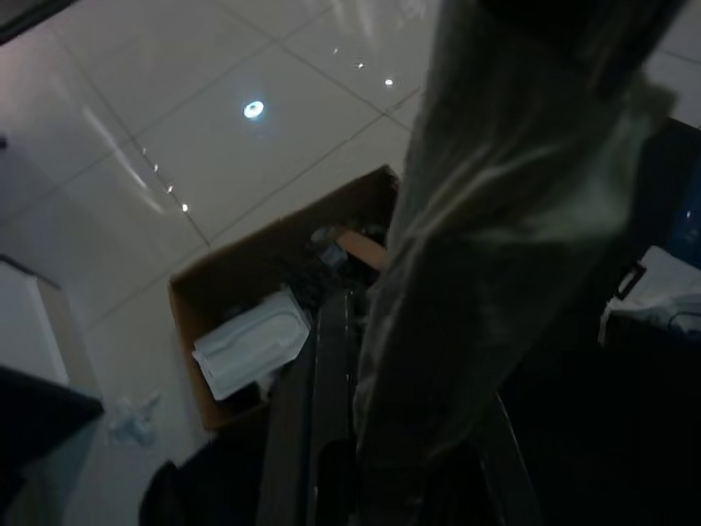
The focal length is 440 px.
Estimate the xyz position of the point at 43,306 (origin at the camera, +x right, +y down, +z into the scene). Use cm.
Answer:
(-70.0, 9.1, 99.7)

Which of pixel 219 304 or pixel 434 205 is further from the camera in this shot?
pixel 219 304

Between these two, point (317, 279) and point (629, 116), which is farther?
point (317, 279)

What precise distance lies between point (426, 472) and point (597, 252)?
42mm

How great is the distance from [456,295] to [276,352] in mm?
676

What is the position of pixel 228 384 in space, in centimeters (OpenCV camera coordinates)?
(-19.2, 19.0, 70.7)

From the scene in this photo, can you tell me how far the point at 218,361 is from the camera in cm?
72.1

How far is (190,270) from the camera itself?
2.607ft

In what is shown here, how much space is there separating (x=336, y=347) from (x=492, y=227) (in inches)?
1.44

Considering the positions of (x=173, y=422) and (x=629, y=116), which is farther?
(x=173, y=422)

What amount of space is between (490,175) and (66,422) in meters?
1.033

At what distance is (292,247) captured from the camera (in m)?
0.831

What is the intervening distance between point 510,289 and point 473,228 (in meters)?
0.011

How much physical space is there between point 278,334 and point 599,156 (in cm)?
70.0

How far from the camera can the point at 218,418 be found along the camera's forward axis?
0.690 metres

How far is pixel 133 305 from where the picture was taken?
0.999m

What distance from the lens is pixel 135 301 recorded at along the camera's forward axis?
3.281 feet

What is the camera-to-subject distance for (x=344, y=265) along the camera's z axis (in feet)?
2.559

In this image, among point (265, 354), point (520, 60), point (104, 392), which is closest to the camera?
point (520, 60)

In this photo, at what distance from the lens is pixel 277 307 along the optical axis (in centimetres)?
74.8

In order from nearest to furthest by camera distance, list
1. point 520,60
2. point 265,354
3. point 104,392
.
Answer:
point 520,60
point 265,354
point 104,392

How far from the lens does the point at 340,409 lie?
0.218 feet

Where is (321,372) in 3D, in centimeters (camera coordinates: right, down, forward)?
(-0.4, 1.8, 7.3)
